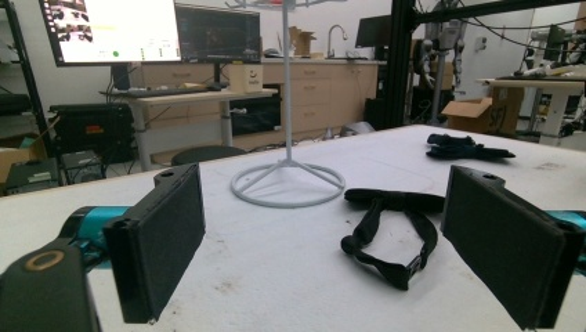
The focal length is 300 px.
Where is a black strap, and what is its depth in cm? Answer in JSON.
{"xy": [397, 201], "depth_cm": 29.1}
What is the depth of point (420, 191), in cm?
34.4
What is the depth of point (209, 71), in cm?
248.2
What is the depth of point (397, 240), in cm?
24.7
